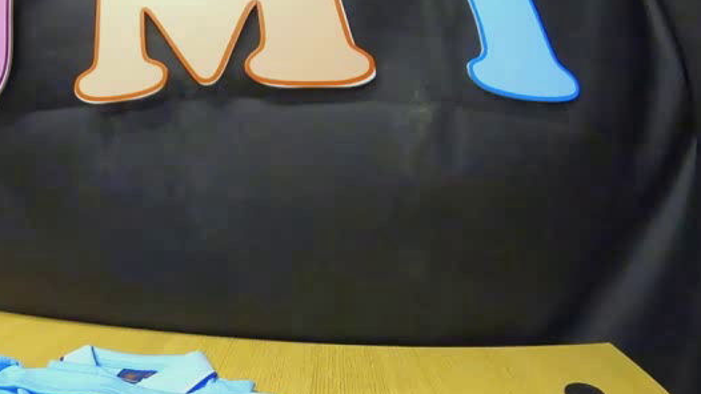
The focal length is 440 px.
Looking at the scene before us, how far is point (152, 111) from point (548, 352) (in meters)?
0.62

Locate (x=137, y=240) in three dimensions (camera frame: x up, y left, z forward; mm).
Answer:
(-57, 261, 477)

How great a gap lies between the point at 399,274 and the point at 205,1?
0.45m

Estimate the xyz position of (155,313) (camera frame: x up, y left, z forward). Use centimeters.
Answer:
(-17.2, 25.0, 49.3)

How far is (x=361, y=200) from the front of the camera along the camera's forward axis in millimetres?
504

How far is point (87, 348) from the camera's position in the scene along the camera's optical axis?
0.38m

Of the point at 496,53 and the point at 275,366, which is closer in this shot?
the point at 275,366

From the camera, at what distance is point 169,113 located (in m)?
0.47

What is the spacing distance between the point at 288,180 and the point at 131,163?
192 mm

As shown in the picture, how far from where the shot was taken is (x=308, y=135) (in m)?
0.49

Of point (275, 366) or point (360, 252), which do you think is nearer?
point (275, 366)

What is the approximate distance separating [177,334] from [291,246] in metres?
0.20

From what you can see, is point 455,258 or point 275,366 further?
point 455,258

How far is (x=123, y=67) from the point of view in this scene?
454 mm

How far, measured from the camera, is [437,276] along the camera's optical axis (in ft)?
1.72

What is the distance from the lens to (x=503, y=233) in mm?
527

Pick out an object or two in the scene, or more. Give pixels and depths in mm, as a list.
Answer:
- black cloth wall (199, 208): 483 mm

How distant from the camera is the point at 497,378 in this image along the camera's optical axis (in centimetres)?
43.6
